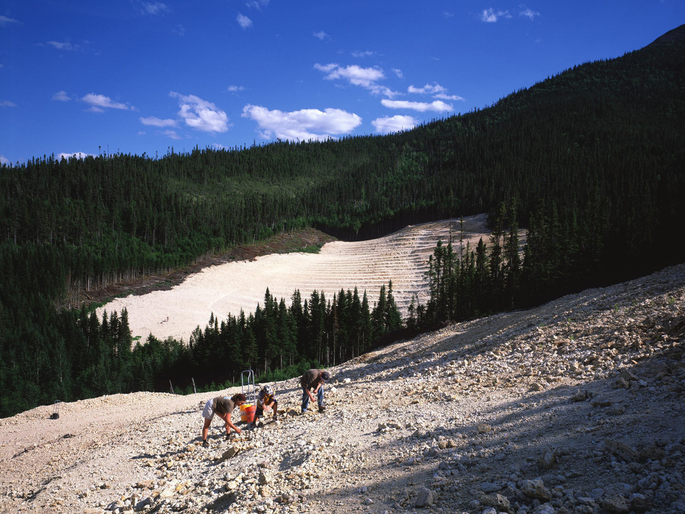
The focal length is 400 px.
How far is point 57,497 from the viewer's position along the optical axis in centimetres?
989

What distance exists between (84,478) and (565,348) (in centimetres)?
1469

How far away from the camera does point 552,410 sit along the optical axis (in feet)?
27.7

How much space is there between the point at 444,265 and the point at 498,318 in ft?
90.2

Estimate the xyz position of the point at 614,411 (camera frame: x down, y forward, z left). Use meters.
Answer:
(2.86, 7.36, -5.02)

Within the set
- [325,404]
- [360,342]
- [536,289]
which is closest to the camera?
[325,404]

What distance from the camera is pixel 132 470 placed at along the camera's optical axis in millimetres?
10916

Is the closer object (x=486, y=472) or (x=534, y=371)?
(x=486, y=472)

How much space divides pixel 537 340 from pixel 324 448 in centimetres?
970

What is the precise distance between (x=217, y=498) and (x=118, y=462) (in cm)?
576

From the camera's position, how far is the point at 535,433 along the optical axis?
7.53 metres

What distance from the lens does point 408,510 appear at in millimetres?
5782

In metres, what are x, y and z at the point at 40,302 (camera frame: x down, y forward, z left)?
(7.63, 66.67, 50.39)

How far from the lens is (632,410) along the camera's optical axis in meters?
7.27

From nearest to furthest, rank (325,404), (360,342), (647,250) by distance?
(325,404)
(647,250)
(360,342)

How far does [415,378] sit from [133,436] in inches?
403

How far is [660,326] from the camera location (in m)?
11.5

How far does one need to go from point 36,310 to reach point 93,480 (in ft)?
232

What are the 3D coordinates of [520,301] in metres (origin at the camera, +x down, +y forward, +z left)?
(4.90, 43.35, -19.35)

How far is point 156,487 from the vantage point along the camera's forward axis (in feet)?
30.6

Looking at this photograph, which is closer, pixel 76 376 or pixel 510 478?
pixel 510 478

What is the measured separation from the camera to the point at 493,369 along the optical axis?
43.4 feet

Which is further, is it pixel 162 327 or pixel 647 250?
pixel 162 327
